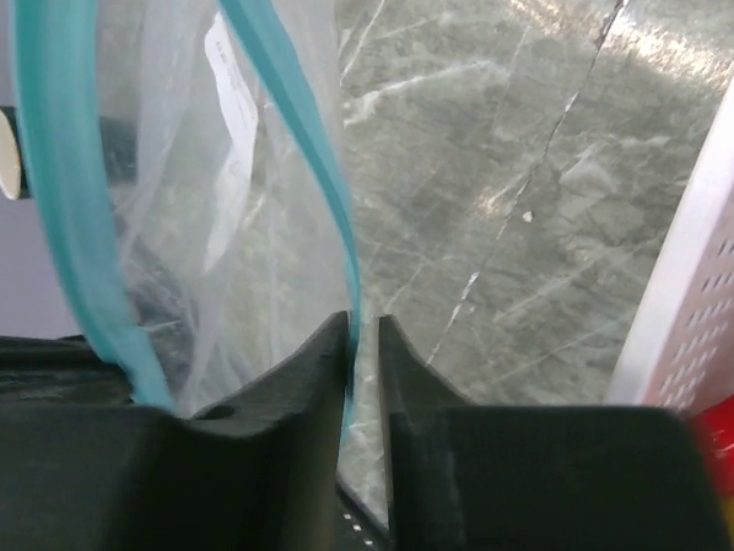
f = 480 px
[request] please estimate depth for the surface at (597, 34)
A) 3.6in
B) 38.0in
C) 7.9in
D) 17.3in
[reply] C)
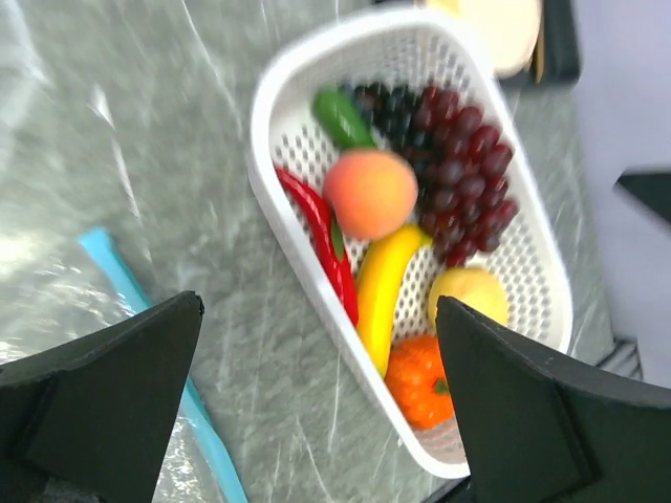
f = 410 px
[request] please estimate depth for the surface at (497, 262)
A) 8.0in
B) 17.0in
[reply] B)
